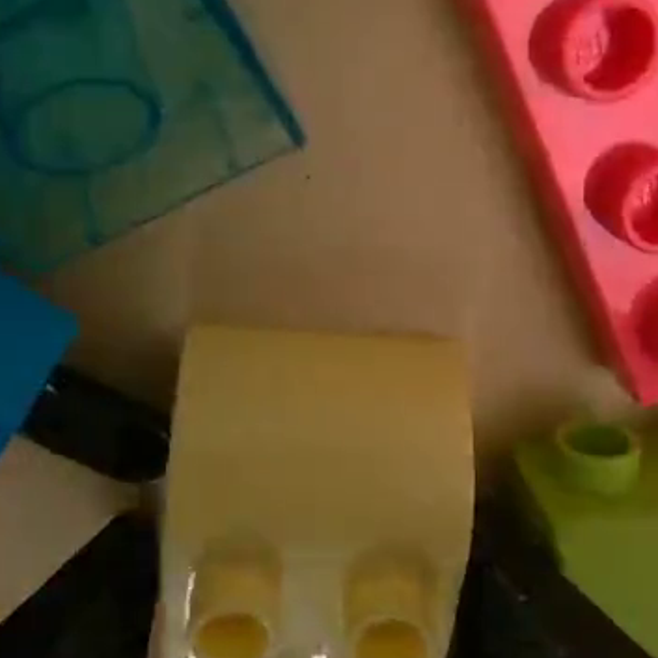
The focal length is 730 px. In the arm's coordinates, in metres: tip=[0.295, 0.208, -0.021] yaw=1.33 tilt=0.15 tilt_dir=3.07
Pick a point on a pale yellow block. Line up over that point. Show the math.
Pale yellow block: at (319, 485)
Going straight down, the gripper lands at: (304, 547)
Error right in the image ~ 0.002 m
Error up in the image ~ 0.022 m
Image right, in the arm's axes = (cos(yaw), sin(yaw)) = (cos(1.33), sin(1.33)) = (0.238, 0.971)
Image up, in the arm's axes = (-sin(yaw), cos(yaw)) = (-0.971, 0.238)
Move = error right * image right + error up * image up = 0.002 * (0.238, 0.971) + 0.022 * (-0.971, 0.238) = (-0.021, 0.007) m
Goal = tip + move = (0.295, 0.208) + (-0.021, 0.007) = (0.274, 0.215) m
Distance to move = sqrt((-0.021)**2 + 0.007**2) = 0.022 m
Already lined up (within 0.02 m)? 0.022 >= 0.02, so no
